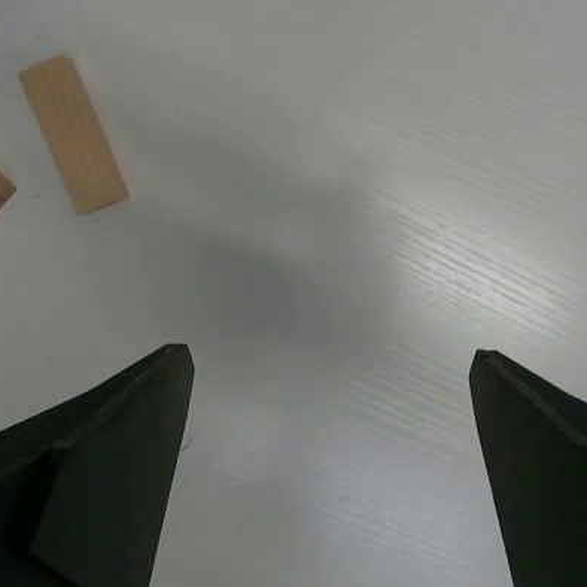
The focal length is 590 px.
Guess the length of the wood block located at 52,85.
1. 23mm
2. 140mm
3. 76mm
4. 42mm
3
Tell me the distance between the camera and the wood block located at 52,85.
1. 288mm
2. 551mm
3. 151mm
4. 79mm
1
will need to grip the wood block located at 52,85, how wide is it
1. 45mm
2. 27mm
2
